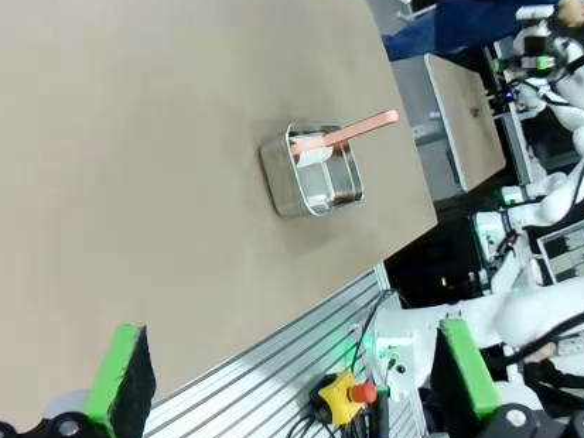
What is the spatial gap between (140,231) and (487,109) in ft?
8.784

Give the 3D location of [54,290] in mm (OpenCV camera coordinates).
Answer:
(-199, 62, 398)

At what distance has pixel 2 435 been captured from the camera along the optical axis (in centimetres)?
9.3

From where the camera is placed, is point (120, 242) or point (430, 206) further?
point (430, 206)

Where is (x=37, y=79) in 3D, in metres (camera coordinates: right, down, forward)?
(-0.235, -0.126, 0.422)

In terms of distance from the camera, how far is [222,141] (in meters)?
0.627

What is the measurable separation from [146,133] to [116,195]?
0.084 meters

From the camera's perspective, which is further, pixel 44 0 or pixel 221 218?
pixel 221 218

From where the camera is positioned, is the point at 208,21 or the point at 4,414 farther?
the point at 208,21

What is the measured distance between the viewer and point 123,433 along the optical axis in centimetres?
11.4

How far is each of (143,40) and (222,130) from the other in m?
0.151

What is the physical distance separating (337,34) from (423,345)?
27.01 inches

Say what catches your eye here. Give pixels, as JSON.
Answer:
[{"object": "pan", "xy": [314, 171]}]

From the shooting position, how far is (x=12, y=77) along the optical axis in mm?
399

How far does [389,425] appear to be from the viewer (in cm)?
101.3

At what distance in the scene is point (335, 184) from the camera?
81.4 cm

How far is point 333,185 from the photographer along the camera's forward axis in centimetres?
81.5

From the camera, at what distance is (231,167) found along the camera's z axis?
629mm
